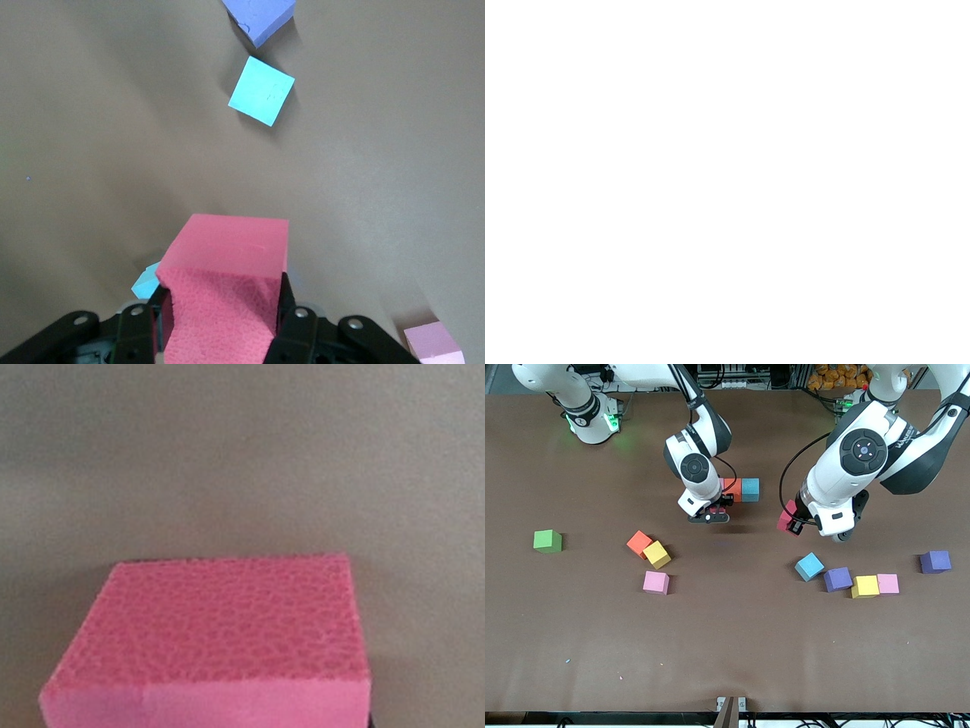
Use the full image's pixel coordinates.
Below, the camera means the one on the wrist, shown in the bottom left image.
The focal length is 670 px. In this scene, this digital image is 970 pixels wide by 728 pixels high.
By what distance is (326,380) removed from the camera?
0.15 meters

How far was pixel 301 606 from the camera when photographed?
14.4 cm

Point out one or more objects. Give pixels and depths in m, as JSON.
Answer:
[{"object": "pink block", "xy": [213, 714], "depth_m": 0.120}]

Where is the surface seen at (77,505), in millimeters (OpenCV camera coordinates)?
(-42, -10, 173)

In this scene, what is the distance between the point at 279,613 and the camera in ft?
0.46

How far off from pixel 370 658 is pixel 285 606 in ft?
0.15

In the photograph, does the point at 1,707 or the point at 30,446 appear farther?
the point at 1,707

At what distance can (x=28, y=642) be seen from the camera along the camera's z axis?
0.628 ft

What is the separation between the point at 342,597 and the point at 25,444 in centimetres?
8.8

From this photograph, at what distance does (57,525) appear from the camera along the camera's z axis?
0.578 feet

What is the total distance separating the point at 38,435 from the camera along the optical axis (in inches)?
6.58

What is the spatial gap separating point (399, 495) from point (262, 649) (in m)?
0.06

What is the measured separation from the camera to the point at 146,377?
0.16m

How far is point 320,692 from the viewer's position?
117 mm

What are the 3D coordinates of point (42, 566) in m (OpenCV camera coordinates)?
(-0.053, 0.005, 0.182)

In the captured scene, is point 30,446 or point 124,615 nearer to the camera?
point 124,615

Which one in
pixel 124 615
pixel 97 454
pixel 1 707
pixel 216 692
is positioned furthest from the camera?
pixel 1 707

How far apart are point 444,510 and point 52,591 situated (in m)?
0.10
